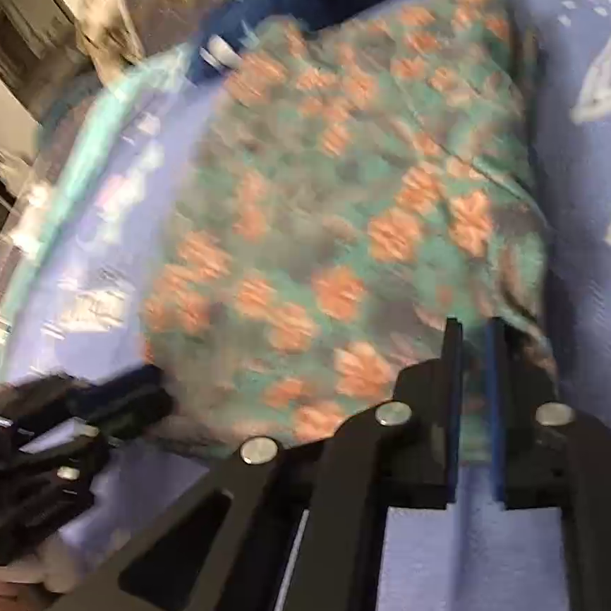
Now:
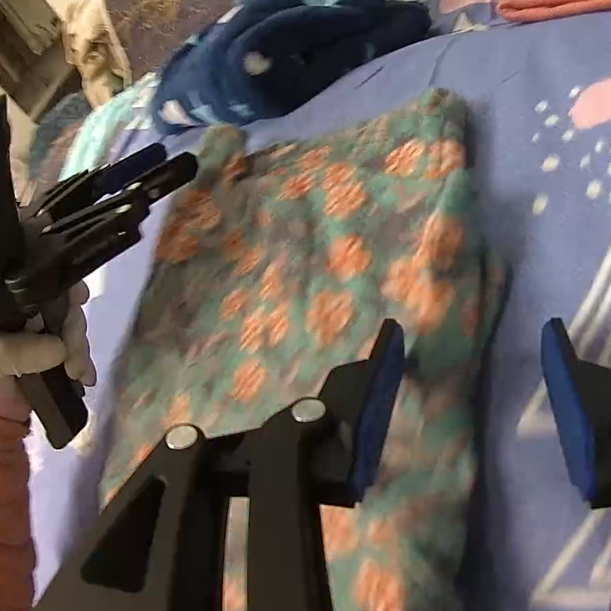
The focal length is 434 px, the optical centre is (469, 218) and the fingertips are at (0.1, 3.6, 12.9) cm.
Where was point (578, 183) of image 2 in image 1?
[589, 7]
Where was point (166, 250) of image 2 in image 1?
[234, 95]
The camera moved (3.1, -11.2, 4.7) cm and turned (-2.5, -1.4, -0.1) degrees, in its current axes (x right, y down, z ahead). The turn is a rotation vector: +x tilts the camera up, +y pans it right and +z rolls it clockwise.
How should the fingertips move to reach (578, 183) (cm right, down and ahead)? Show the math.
In image 1: (589, 7)
Lens distortion: too large to triangulate
Estimated depth ≈ 16.0 cm
Right of the camera = (x - centre x) · depth / focal length = (578 - 469) · 16.0 / 434 = 4.0 cm
Down from the camera = (y - centre y) · depth / focal length = (183 - 218) · 16.0 / 434 = -1.3 cm
Offset = (right, down, depth) - fingertips = (4.0, -1.3, 16.0) - (0.1, 3.6, 12.9) = (3.9, -4.9, 3.1) cm
Between the fingers? no
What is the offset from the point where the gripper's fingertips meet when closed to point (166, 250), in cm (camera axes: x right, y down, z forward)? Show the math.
In image 1: (234, 95)
Lens distortion: too large to triangulate
Estimated depth ≈ 21.0 cm
Right of the camera ≈ -17.9 cm
Down from the camera ≈ 1.9 cm
Offset = (right, down, depth) - fingertips = (-17.9, 1.9, 21.0) - (0.1, 3.6, 12.9) = (-18.0, -1.7, 8.1) cm
Between the fingers? no
